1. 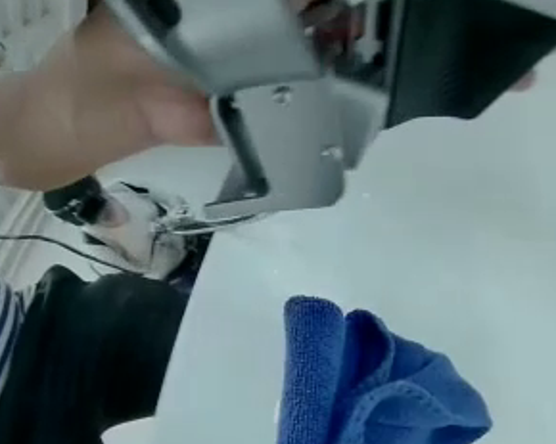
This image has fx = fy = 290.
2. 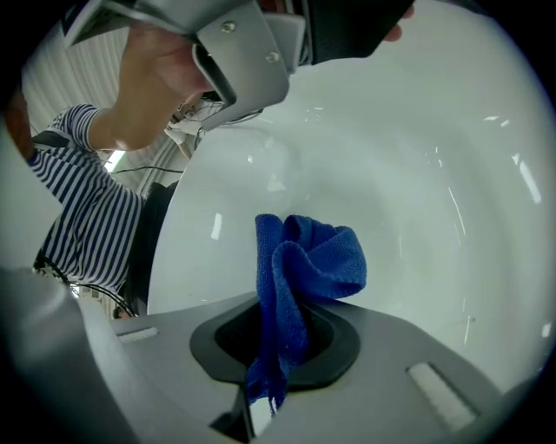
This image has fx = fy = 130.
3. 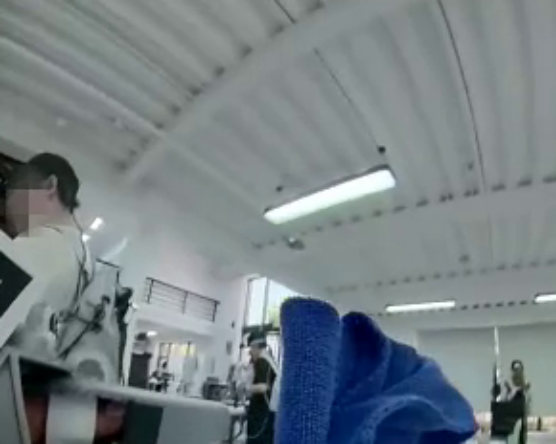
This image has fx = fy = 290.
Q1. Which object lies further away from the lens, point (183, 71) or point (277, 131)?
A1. point (277, 131)

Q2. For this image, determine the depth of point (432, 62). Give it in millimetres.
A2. 1743 mm

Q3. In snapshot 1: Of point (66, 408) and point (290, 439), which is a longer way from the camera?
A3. point (66, 408)

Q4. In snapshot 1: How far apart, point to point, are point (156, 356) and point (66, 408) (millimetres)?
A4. 155 mm

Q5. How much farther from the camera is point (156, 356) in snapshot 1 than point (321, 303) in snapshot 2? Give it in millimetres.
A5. 333 mm

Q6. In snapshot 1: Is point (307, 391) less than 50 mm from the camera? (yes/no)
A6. no

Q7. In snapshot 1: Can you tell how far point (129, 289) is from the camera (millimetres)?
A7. 468 mm

